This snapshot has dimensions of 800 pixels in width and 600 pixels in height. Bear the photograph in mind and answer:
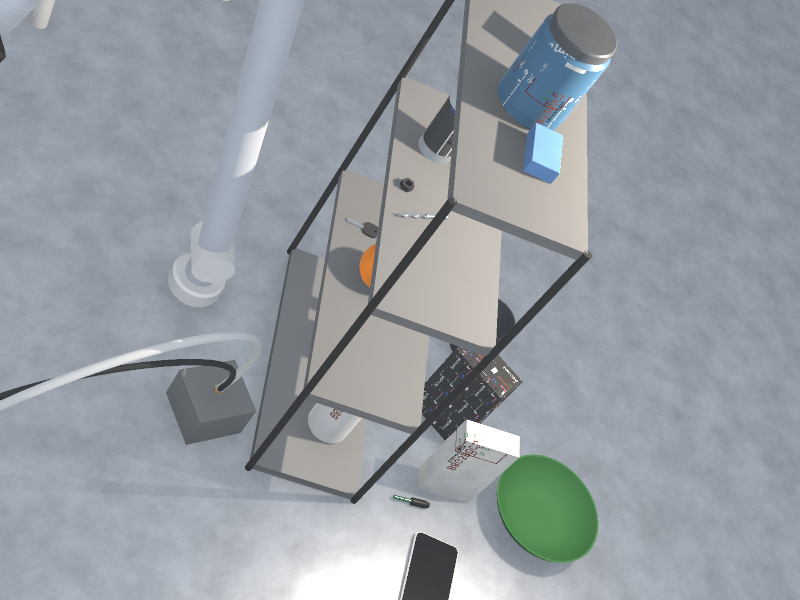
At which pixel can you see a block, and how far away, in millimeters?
(543, 153), 1381 millimeters

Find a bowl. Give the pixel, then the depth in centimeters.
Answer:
(547, 509), 196.9 centimeters

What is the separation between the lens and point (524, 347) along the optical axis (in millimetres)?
2149

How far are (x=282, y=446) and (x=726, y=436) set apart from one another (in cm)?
88.7

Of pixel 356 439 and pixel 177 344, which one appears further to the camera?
pixel 356 439

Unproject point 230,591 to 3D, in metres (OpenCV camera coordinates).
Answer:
(-0.229, 0.393, 1.661)

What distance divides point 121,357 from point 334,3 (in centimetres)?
118.8

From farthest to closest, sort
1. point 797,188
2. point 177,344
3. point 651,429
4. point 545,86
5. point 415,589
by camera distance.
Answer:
point 797,188 → point 651,429 → point 415,589 → point 177,344 → point 545,86

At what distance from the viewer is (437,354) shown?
2053mm

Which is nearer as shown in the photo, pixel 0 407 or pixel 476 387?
pixel 0 407

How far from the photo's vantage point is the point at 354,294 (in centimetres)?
174.2

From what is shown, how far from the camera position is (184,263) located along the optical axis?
6.182 ft

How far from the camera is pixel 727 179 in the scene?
2.695m

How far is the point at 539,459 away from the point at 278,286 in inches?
19.79

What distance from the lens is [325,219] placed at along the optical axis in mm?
2110

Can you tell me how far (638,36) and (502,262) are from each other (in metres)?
0.897

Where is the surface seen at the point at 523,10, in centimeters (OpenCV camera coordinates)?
(15.6, -36.5, 155.5)

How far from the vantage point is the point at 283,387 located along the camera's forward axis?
1.863 metres

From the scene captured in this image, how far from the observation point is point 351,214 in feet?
5.987
